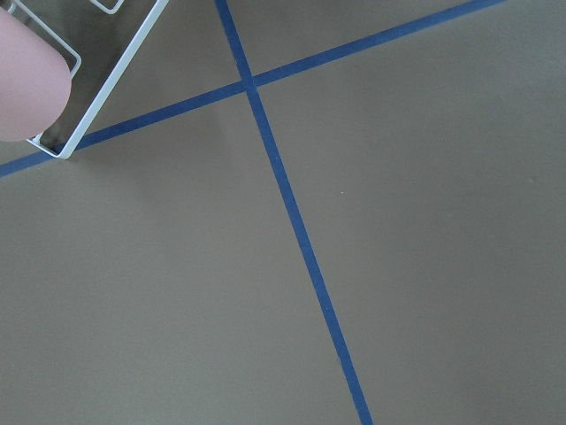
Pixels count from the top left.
Prompt: What's the camera's distance to the spot at pixel 440,150? (Unit: cm) Format: JSON
Response: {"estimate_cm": 35.8}

Prompt: how far is it the spot at pixel 539,317 to the spot at pixel 313,235
(Unit: cm) Format: JSON
Response: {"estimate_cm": 21.4}

Prompt: Compute the depth of the spot at pixel 304,355 in camera coordinates. (Unit: cm) Format: JSON
Response: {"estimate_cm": 36.2}

Prompt: What's the distance to the spot at pixel 88,76 from the camera position? (Unit: cm) Format: JSON
Response: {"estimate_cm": 35.0}

